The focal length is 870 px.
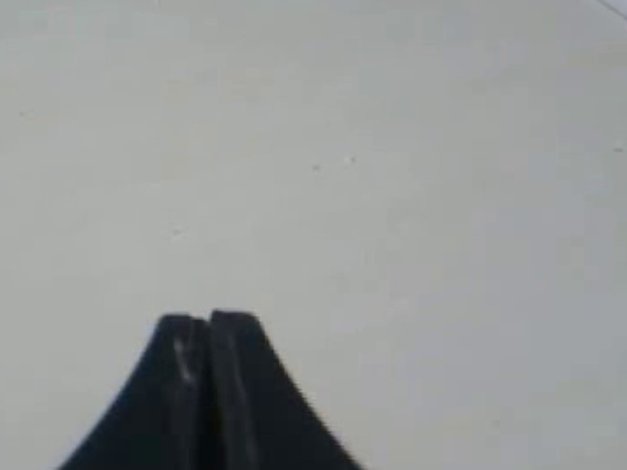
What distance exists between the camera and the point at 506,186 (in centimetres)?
41.4

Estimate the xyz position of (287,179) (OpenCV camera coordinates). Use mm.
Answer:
(-13, -27, 420)

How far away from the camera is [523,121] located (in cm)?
45.5

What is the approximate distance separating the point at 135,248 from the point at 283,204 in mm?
72

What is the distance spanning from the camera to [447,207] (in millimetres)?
404

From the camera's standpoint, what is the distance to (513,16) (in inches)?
21.29

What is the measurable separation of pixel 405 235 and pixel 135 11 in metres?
0.271

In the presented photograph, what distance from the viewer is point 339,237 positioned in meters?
0.388

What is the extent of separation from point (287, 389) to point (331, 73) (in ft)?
1.348

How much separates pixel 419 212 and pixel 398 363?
88 mm

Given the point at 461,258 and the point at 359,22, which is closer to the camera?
the point at 461,258

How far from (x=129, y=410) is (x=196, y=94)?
402mm

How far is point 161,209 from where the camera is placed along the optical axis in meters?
0.403

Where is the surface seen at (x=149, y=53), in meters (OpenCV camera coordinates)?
(-0.099, -0.109, 0.512)

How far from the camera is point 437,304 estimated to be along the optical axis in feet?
1.175

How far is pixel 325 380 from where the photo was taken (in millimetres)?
329

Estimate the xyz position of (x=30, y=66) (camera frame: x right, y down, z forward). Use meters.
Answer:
(-0.169, -0.101, 0.503)

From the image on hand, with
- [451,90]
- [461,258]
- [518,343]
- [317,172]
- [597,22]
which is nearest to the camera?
[518,343]

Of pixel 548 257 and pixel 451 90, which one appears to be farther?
pixel 451 90

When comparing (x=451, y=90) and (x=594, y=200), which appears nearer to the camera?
(x=594, y=200)

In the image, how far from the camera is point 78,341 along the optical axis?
34.1cm

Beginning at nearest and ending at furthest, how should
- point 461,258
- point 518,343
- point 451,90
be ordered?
point 518,343 → point 461,258 → point 451,90

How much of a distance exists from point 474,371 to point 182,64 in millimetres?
262
